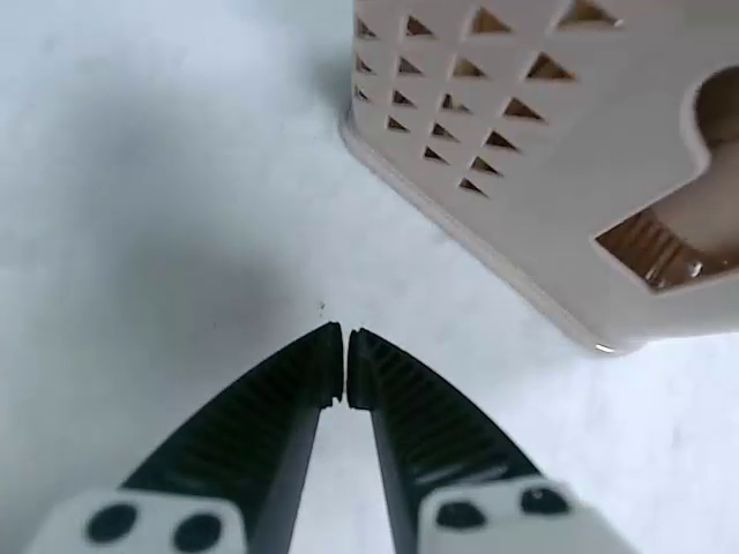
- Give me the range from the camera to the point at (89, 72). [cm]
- About 20.6 cm.
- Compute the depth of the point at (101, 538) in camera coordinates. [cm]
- About 7.0 cm.
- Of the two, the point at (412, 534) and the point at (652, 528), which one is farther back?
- The point at (652, 528).
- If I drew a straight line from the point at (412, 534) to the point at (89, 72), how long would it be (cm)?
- About 20.7 cm.
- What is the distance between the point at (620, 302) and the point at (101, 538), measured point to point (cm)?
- About 14.7 cm.
